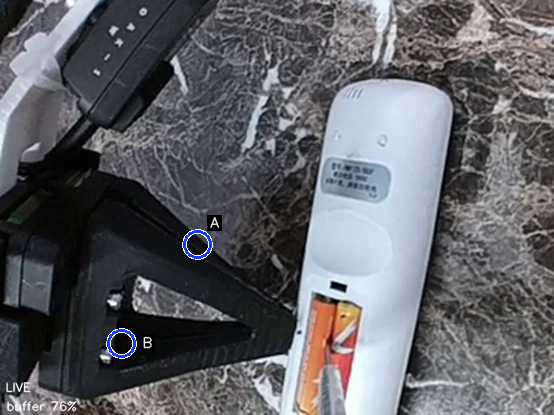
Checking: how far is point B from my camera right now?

0.176 m or so.

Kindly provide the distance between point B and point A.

Straight line: 0.045 m.

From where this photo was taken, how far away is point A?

Maybe 0.173 m.

